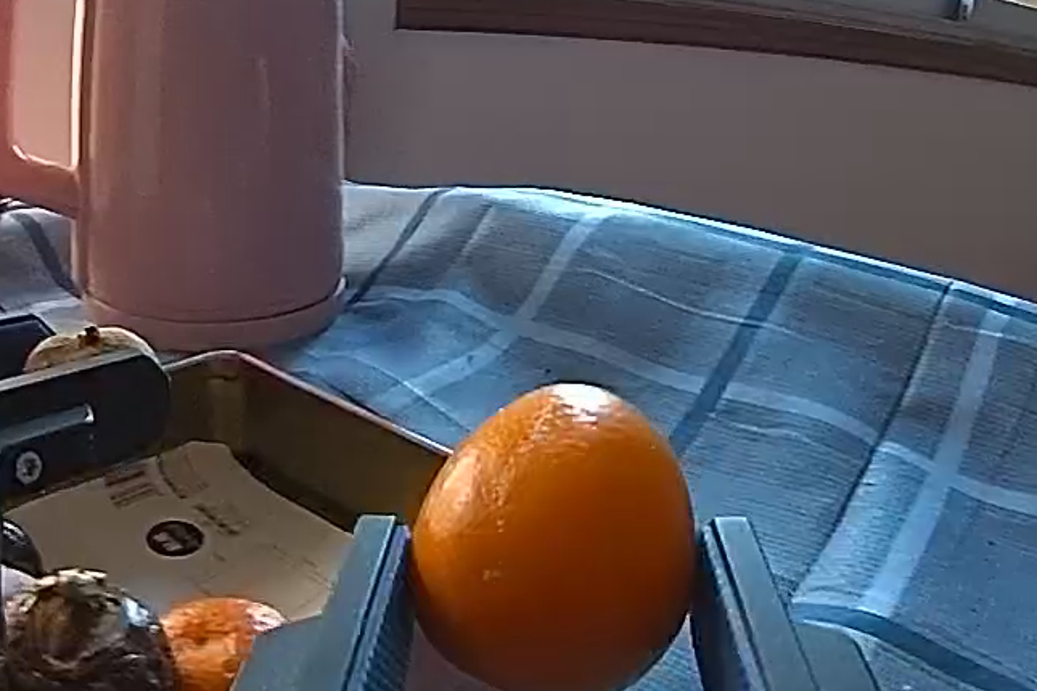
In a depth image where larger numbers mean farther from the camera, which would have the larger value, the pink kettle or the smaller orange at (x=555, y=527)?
the pink kettle
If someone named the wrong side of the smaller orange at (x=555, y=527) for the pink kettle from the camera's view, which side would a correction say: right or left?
left
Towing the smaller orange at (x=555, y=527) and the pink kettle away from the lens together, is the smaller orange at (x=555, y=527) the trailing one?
yes
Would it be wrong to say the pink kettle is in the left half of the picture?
no
